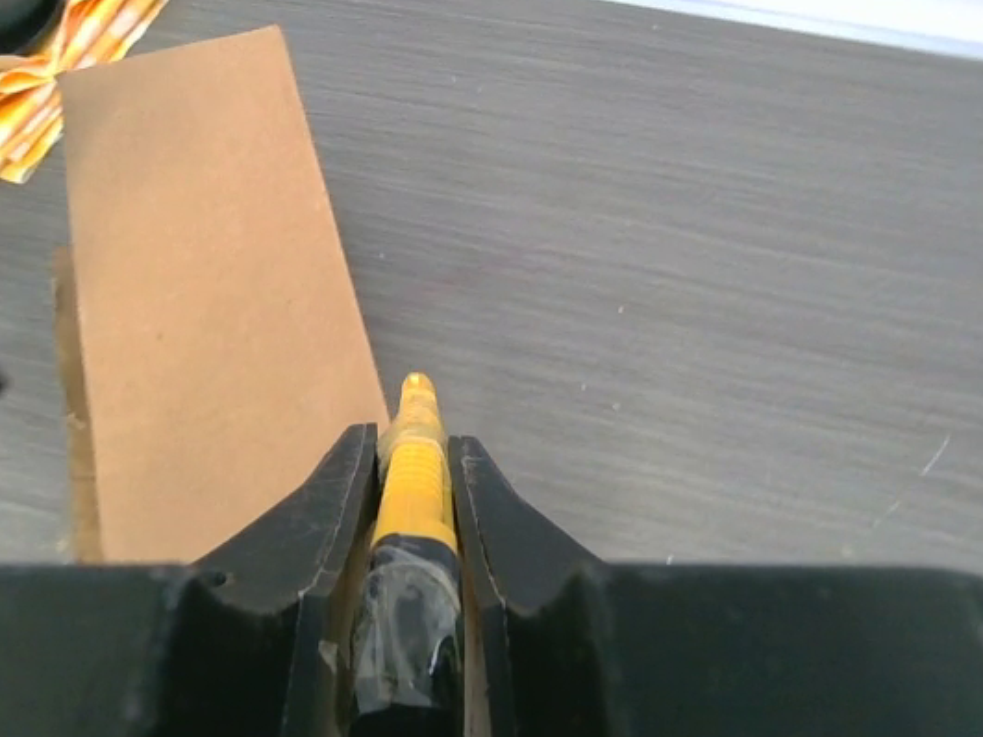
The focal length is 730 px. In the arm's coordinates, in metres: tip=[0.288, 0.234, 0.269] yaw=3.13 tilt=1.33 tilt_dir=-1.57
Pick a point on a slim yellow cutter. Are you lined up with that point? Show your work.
Slim yellow cutter: at (417, 417)
Going straight down, the gripper lands at: (411, 451)
Error right in the picture ~ 0.002 m
Error up in the picture ~ 0.003 m
Picture right, in the arm's axes = (cos(yaw), sin(yaw)) = (cos(3.13), sin(3.13)) = (-1.000, 0.012)
Picture up, in the arm's axes = (-sin(yaw), cos(yaw)) = (-0.012, -1.000)
Move = error right * picture right + error up * picture up = 0.002 * (-1.000, 0.012) + 0.003 * (-0.012, -1.000) = (-0.002, -0.003) m
Goal = tip + move = (0.288, 0.234) + (-0.002, -0.003) = (0.286, 0.231) m
Distance to move = sqrt((-0.002)**2 + (-0.003)**2) = 0.004 m
Lined up (within 0.02 m)? 0.004 < 0.02, so yes
